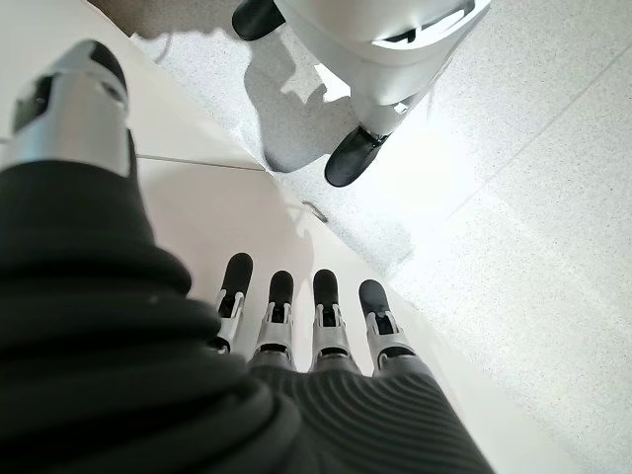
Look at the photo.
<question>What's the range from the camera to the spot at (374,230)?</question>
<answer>~58.2 cm.</answer>
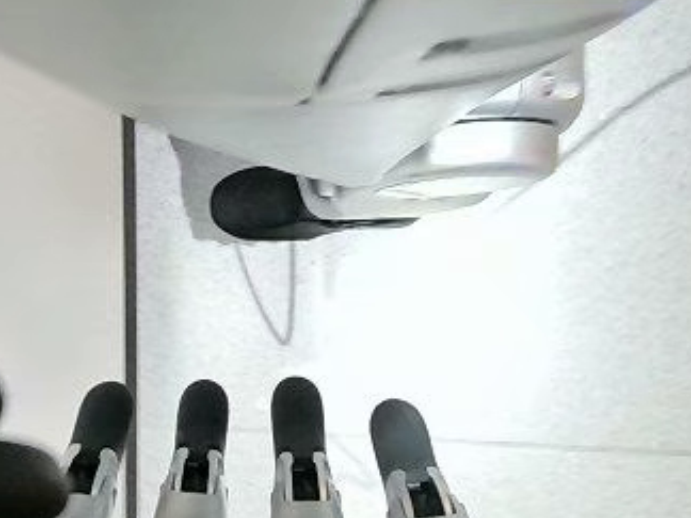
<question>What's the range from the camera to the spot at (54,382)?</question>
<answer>~38.9 cm.</answer>
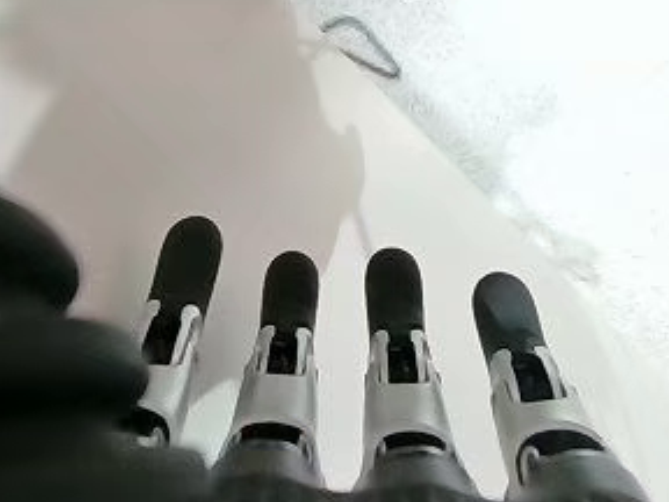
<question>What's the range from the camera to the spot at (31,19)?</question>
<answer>~18.6 cm.</answer>
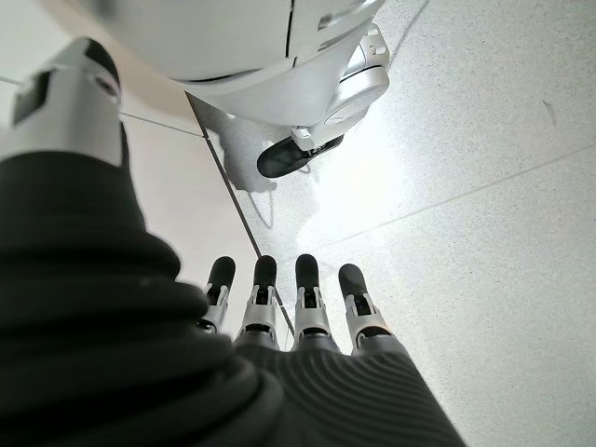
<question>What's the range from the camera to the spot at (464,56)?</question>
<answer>~53.3 cm.</answer>
